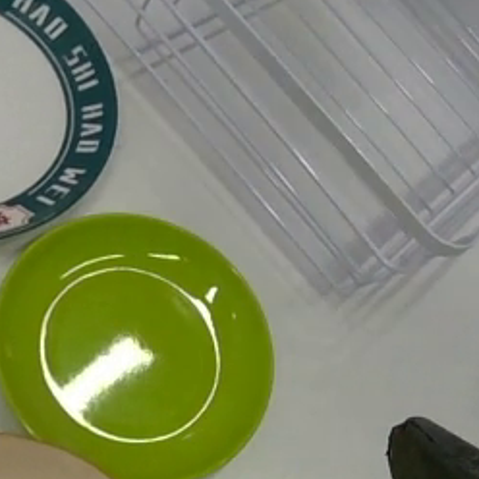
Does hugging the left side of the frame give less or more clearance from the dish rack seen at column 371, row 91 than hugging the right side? more
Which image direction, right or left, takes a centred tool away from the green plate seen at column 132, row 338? right
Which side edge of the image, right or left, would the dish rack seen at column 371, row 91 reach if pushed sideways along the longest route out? left
